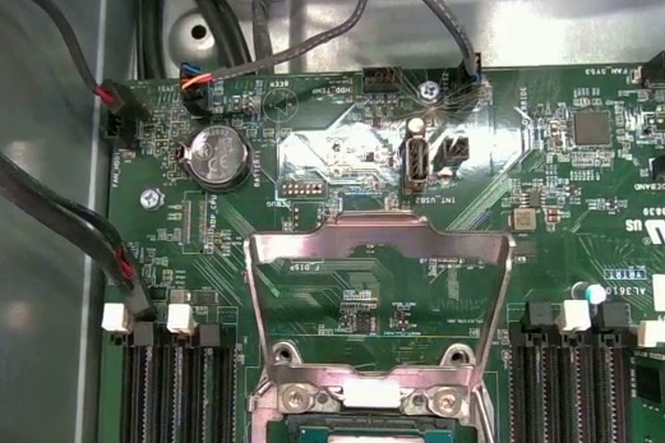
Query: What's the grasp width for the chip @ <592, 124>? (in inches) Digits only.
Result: 0.4
